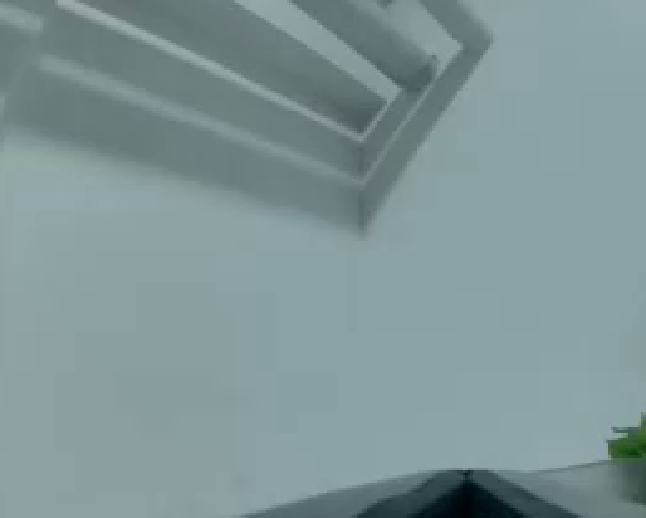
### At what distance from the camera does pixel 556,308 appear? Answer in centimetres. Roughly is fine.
About 63 centimetres.

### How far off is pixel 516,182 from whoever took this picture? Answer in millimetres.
About 798 millimetres from the camera.

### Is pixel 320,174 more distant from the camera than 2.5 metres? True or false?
false

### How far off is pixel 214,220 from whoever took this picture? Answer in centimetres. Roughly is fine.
About 87 centimetres from the camera.

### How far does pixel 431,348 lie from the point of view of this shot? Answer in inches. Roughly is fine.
I'd estimate 33 inches.

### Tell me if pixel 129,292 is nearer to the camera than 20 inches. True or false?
false

